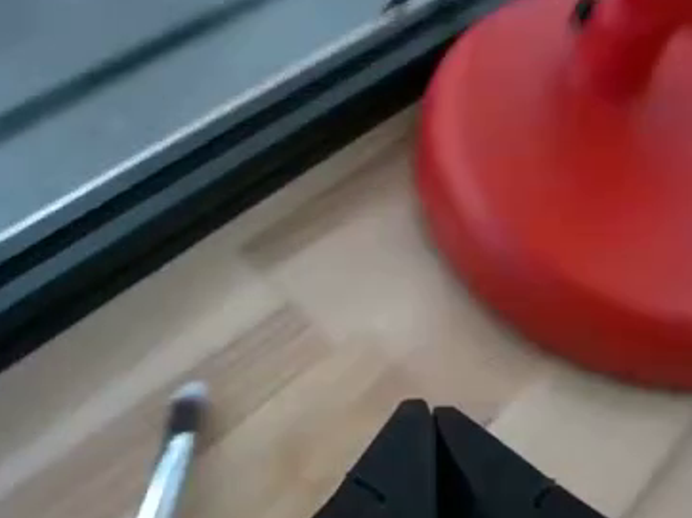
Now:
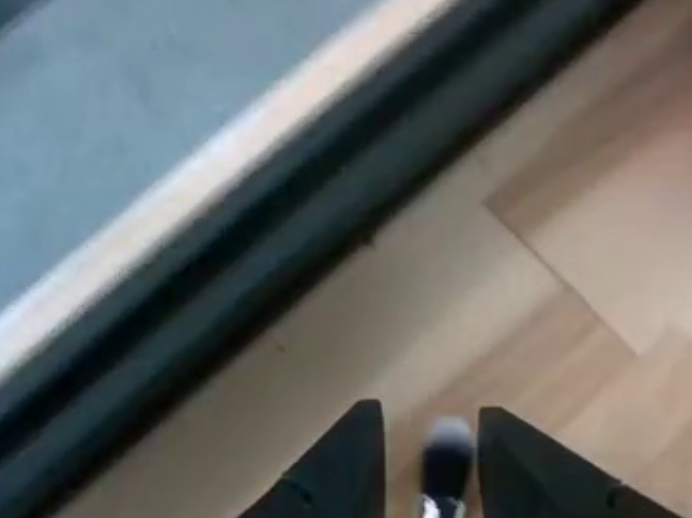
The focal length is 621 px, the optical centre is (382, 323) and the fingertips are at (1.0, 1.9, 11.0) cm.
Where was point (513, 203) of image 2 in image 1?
[259, 250]
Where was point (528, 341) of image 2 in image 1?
[256, 338]
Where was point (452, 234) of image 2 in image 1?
[211, 269]
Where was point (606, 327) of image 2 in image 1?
[312, 331]
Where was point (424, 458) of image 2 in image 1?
[173, 407]
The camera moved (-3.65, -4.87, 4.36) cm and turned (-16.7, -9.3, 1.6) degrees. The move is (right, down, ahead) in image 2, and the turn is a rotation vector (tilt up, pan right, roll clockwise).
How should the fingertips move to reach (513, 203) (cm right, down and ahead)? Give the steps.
Match in image 1: (259, 250)
Lens distortion: small
Corrected for the turn = (259, 250) rotated by (16.7, 9.3, -1.6) degrees = (352, 60)
Disparity in x = 352 - 513 = -161 px
Pixels from centre = 352 - 382 = -30 px
Depth = (focal length * move right - pixels from centre * move ahead) / disparity = (621 * (-3.65) - (-30) * 4.36) / (-161) = (-2266.65 - (-130.8)) / (-161) = -2135.85 / (-161) = 13.3 cm
Right of the camera = (x - centre x) * depth / focal length = (513 - 382) * 13.3 / 621 = 2.8 cm
Down from the camera = (y - centre y) * depth / focal length = (203 - 323) * 13.3 / 621 = -2.6 cm
Offset = (right, down, depth) - fingertips = (2.8, -2.6, 13.3) - (1.0, 1.9, 11.0) = (1.8, -4.5, 2.3) cm
Between the fingers? no
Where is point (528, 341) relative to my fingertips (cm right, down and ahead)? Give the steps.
Match in image 1: (256, 338)
Lens distortion: small
Corrected for the turn = (256, 338) rotated by (16.7, 9.3, -1.6) degrees = (354, 156)
Disparity in y = 156 - 341 = -185 px
Pixels from centre = 156 - 323 = -167 px
Depth = (focal length * move down - pixels from centre * move ahead) / disparity = (621 * (-4.87) - (-167) * 4.36) / (-185) = (-3024.27 - (-728.12)) / (-185) = -2296.15 / (-185) = 12.4 cm
Right of the camera = (x - centre x) * depth / focal length = (528 - 382) * 12.4 / 621 = 2.9 cm
Down from the camera = (y - centre y) * depth / focal length = (341 - 323) * 12.4 / 621 = 0.4 cm
Offset = (right, down, depth) - fingertips = (2.9, 0.4, 12.4) - (1.0, 1.9, 11.0) = (1.9, -1.5, 1.4) cm
Between the fingers? no
